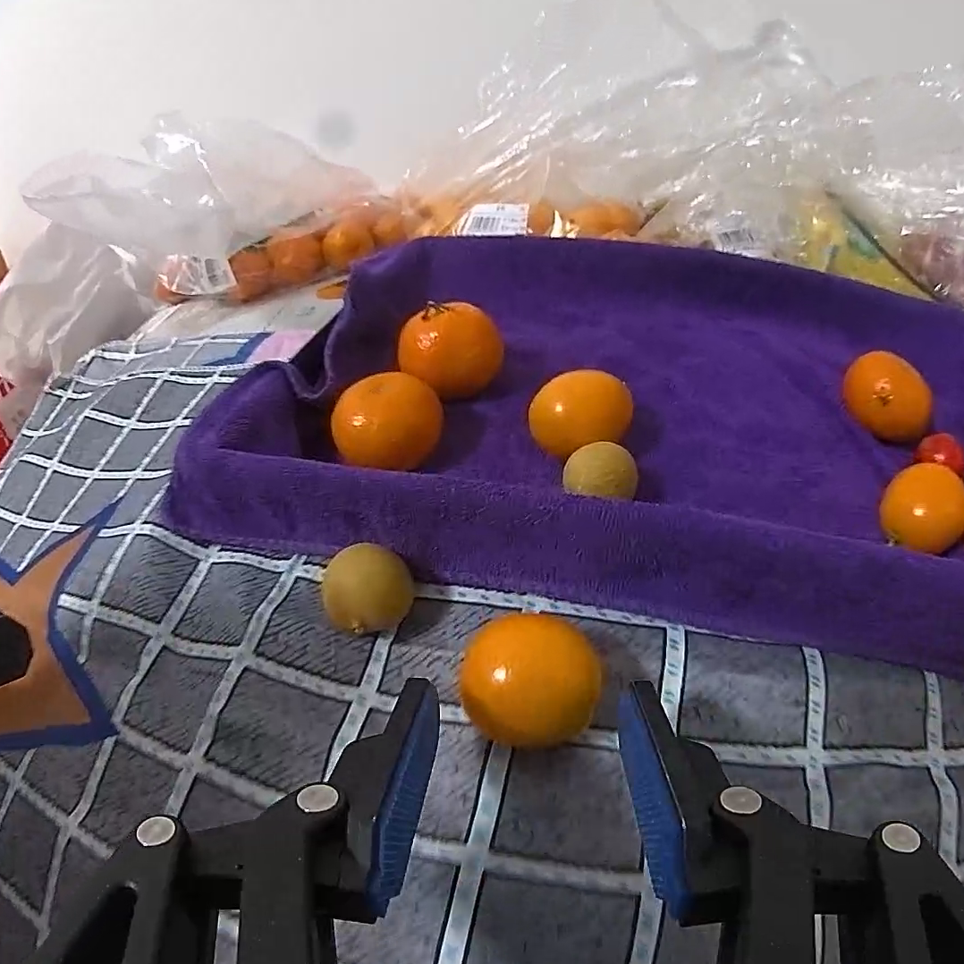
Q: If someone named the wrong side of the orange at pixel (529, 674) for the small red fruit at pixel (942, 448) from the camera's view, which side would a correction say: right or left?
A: right
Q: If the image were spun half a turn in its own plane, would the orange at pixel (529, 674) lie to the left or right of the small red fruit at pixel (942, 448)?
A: right
